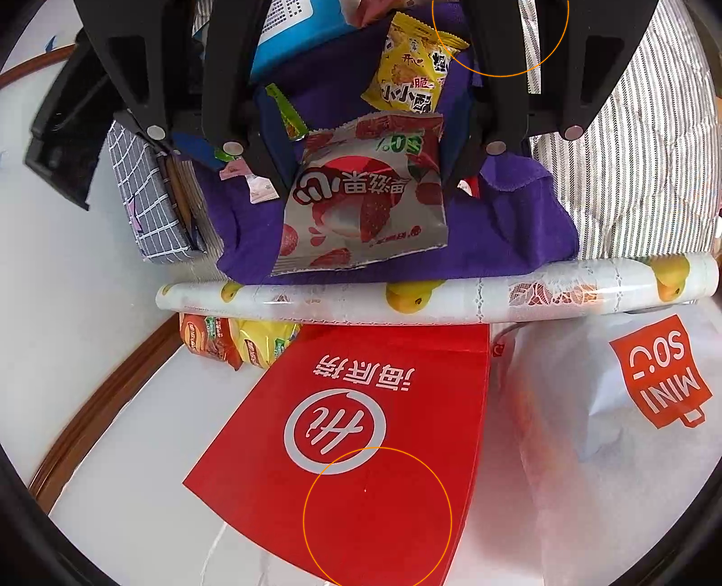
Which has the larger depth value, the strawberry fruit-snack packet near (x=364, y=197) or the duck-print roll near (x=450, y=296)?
the duck-print roll

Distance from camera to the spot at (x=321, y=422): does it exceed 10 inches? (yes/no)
no

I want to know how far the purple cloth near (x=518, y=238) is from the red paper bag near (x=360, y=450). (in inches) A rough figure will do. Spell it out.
eight inches

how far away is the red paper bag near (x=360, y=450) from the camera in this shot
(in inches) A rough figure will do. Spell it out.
seven inches

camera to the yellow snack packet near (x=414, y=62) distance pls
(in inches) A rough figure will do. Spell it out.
five inches

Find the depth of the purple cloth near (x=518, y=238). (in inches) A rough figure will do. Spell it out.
eight inches

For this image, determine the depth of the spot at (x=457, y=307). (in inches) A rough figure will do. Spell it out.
eight inches

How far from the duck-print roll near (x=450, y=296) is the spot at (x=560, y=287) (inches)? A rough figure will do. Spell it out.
four inches

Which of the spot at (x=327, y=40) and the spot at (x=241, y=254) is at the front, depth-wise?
the spot at (x=327, y=40)

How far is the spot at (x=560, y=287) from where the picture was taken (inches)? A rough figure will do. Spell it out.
seven inches

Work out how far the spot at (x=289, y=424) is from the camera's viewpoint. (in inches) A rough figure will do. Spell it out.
eight inches

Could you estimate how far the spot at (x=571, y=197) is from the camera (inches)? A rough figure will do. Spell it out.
seven inches

